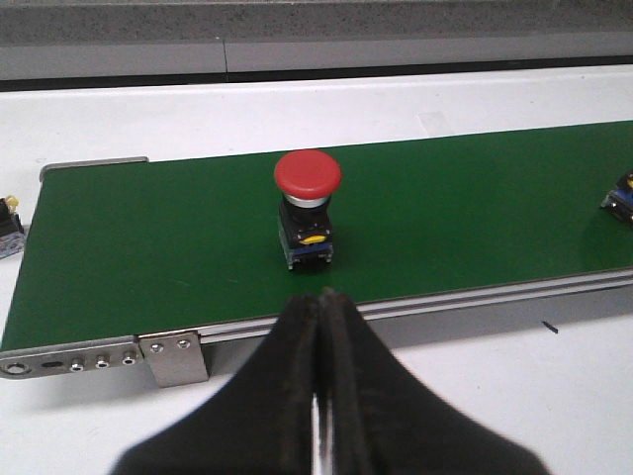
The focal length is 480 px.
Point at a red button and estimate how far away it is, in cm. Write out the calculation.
Location: (307, 173)
Opposite edges: (274, 174), (340, 174)
Apparent span = 340 - 274 = 66 px
Actual span ≈ 3.7 cm
Depth = focal length * actual span / apparent span = 480 * 3.7 / 66 = 26.9 cm
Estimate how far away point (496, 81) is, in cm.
60.5
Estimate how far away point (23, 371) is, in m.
0.279
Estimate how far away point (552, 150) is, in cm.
41.4
